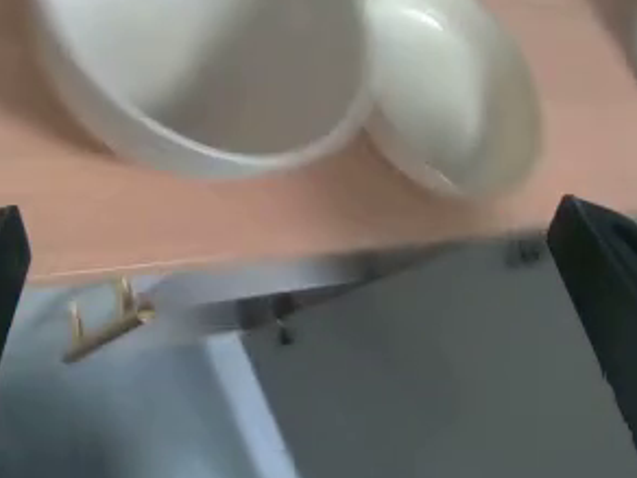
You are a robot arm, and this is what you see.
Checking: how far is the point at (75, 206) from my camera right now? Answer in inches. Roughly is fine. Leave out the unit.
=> 11
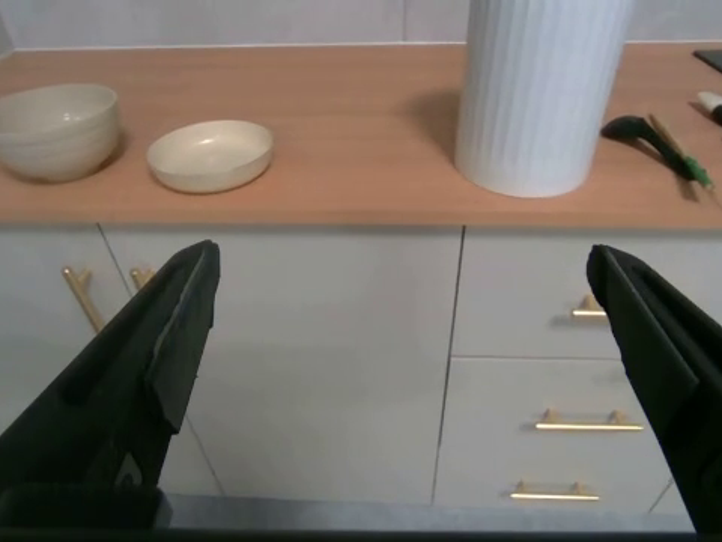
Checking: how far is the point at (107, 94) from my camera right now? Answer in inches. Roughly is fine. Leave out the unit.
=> 22
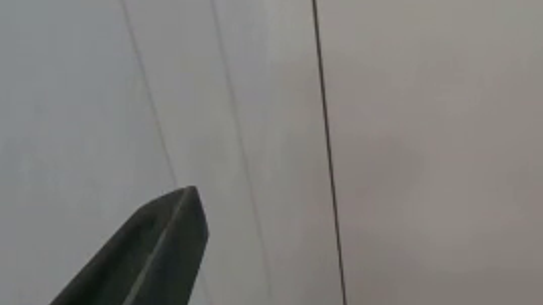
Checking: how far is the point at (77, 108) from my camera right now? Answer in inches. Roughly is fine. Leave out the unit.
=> 8
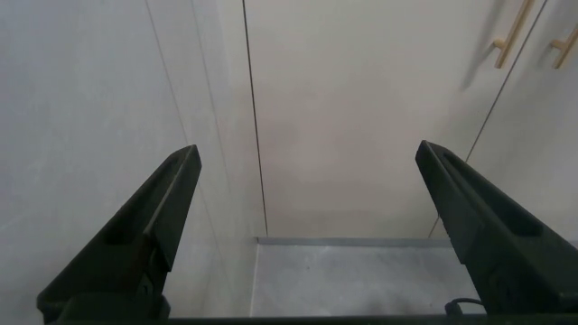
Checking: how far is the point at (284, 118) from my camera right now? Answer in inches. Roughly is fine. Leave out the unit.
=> 19
